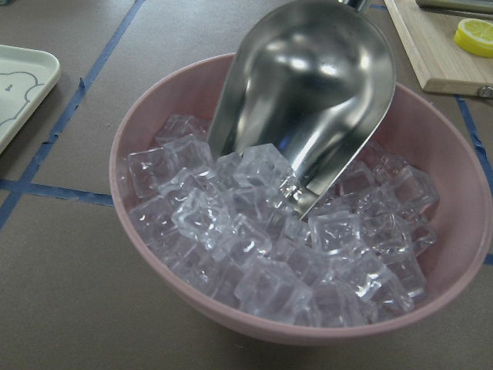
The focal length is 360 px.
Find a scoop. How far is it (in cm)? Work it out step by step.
Location: (309, 89)
Opposite edges: (241, 44), (370, 134)
Size in pixels = √((370 − 241)² + (134 − 44)²) = 157 px
Physical size ≈ 9.8 cm
Distance = focal length × physical size / size in pixels = 360 × 9.8 / 157 = 22.5 cm
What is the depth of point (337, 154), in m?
0.22
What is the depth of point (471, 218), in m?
0.20
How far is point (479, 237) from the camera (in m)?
0.18
